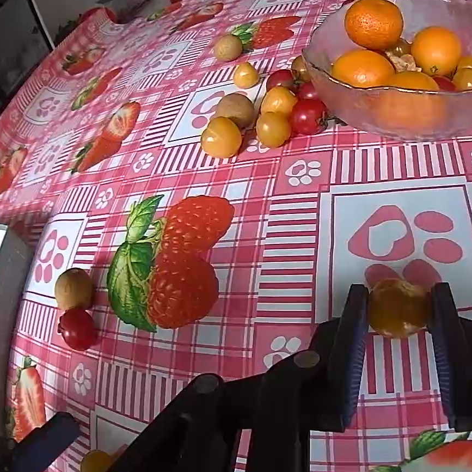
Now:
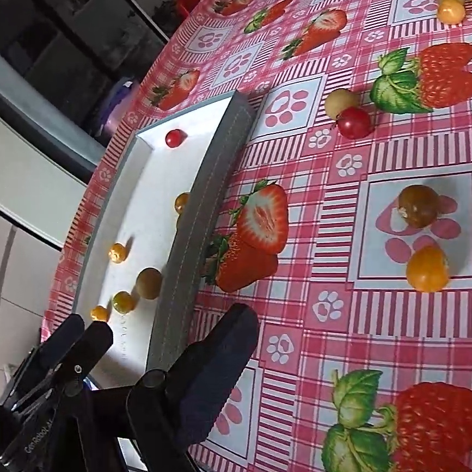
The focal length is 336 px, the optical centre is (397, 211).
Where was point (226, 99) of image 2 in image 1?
[7, 232]
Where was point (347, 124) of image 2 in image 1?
[67, 334]
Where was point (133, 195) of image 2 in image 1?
out of view
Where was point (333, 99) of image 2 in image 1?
[59, 290]
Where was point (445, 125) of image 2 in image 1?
[165, 362]
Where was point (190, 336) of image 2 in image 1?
out of view
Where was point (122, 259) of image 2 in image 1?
out of view
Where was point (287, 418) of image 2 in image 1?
out of view
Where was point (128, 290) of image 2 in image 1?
out of view
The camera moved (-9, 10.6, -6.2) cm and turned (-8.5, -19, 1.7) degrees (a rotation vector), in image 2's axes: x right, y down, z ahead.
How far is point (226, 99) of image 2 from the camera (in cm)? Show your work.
Same point in image 1: (7, 232)
Lens distortion: too large to triangulate
Estimated depth ≈ 27.7 cm
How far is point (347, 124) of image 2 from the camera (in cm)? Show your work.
Same point in image 1: (67, 334)
Lens distortion: too large to triangulate
Estimated depth ≈ 21.6 cm
